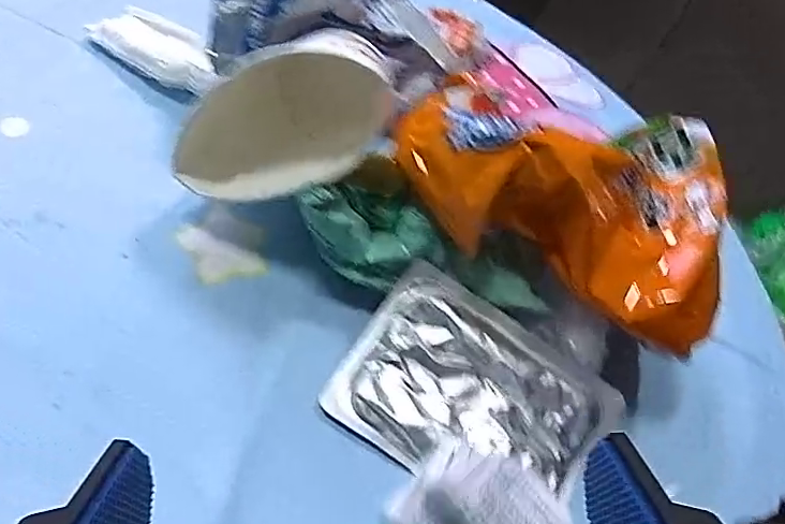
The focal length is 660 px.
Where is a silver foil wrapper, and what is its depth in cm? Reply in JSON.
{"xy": [442, 366], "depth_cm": 23.3}
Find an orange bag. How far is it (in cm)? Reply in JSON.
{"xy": [626, 221], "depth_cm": 24.3}
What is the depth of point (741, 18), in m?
1.196
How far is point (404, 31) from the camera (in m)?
0.306
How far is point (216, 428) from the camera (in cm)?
20.5
